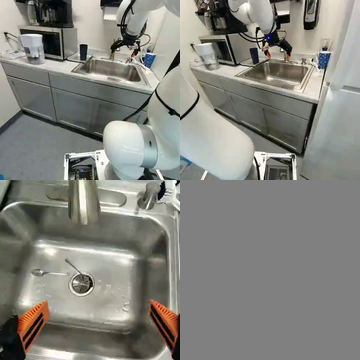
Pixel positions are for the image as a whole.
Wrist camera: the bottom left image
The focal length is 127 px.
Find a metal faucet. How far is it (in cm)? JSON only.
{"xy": [83, 186], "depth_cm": 17.7}
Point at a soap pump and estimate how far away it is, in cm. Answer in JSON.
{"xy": [149, 195], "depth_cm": 36.0}
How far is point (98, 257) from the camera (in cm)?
58.7
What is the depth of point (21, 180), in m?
0.43
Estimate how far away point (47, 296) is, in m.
0.54
